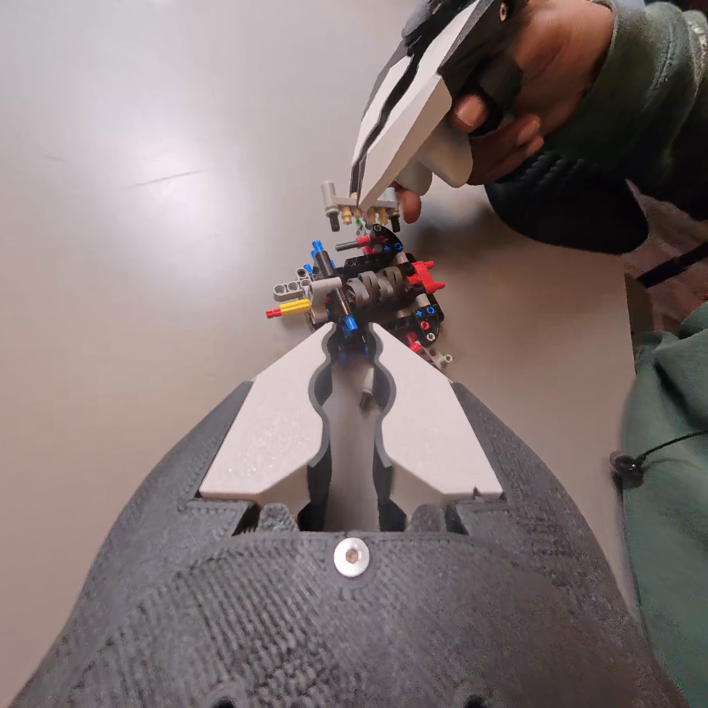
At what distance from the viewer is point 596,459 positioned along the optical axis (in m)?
0.205

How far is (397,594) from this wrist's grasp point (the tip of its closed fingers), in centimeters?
11.9

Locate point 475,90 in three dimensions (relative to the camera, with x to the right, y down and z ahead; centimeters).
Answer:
(6.1, -13.2, 14.9)

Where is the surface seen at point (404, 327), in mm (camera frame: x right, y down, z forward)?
(30, -16, 178)

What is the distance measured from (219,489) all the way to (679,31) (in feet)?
1.136

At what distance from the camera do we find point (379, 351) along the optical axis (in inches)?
4.44

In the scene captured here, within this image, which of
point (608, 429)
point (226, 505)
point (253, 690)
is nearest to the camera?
point (253, 690)

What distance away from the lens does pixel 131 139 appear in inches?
7.84

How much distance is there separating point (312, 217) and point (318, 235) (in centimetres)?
1.6

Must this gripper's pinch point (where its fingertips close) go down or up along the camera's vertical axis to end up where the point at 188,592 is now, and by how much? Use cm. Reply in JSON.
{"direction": "down", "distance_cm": 5.1}

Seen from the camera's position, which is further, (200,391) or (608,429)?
(608,429)

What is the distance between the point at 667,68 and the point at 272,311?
0.290 meters

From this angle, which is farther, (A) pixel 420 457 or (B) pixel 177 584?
(A) pixel 420 457

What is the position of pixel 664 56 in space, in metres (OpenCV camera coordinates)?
(0.194, -0.186, 0.186)

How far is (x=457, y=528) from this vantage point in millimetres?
61

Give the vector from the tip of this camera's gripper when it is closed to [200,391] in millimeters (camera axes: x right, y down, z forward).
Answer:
(-81, 34, 3)

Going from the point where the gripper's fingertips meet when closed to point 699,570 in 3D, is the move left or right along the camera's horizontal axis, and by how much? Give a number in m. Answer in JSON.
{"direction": "right", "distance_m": 0.184}

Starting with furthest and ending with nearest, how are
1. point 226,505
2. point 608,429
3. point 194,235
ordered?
point 608,429
point 194,235
point 226,505

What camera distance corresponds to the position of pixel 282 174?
8.83 inches

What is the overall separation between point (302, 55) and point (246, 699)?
16.19 inches

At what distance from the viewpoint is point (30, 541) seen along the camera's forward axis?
119 millimetres

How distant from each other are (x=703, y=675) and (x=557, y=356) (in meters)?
0.176

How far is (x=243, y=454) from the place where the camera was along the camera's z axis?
72mm

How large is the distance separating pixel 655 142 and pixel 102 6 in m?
0.443

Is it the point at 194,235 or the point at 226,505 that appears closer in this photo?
the point at 226,505

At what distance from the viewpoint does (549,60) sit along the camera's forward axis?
16.4 cm

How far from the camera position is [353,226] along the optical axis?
223mm
